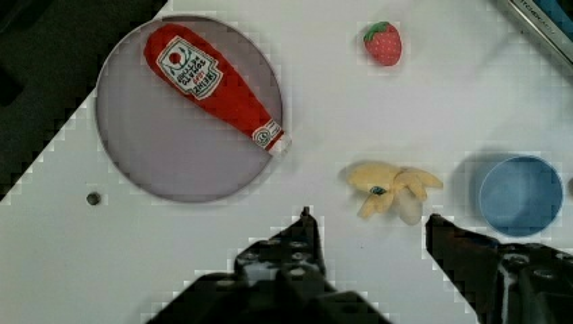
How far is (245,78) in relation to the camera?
0.56m

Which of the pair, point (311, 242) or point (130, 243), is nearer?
point (311, 242)

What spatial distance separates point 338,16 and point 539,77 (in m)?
0.31

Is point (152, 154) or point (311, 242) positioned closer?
point (311, 242)

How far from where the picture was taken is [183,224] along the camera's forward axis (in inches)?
22.98

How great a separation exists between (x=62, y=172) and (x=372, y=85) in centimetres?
44.7

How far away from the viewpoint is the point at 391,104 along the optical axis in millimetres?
598

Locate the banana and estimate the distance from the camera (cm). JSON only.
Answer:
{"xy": [385, 184], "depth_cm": 57.3}

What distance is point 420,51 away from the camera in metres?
0.60

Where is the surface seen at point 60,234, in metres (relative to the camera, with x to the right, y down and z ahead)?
(-0.321, 0.104, 0.577)

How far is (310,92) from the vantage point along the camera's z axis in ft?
1.96

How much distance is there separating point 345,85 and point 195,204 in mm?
271

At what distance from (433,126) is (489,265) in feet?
1.62

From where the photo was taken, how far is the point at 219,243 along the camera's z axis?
585 millimetres

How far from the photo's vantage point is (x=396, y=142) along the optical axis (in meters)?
0.60

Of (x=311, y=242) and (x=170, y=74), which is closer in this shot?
(x=311, y=242)

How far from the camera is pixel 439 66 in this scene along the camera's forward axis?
601 mm

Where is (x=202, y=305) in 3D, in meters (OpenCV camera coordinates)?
(-0.020, 0.033, 0.094)
